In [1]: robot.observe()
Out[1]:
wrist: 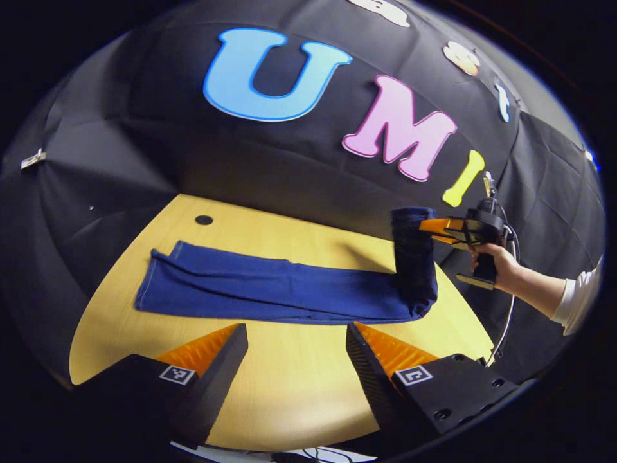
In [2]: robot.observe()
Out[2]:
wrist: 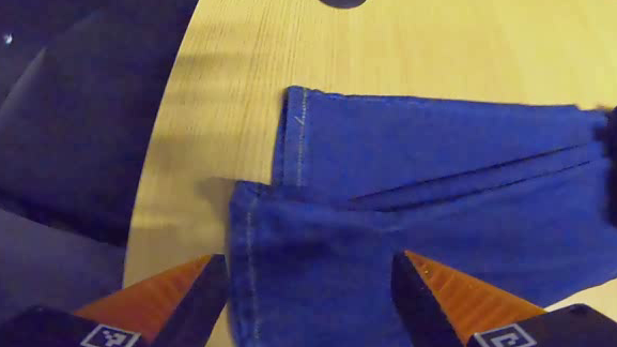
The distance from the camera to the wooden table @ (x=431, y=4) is 29.4 centimetres.
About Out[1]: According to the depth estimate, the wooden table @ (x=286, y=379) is 25.5 centimetres from the camera.
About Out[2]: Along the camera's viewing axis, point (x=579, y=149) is 25.7 centimetres out.
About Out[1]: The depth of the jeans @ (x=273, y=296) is 40.8 centimetres.
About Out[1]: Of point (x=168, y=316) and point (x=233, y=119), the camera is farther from point (x=233, y=119).
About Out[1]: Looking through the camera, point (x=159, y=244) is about 39.8 centimetres away.
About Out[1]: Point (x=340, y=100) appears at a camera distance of 45.3 centimetres.
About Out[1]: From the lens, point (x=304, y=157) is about 56.9 centimetres away.
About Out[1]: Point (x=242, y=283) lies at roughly 40.6 centimetres from the camera.
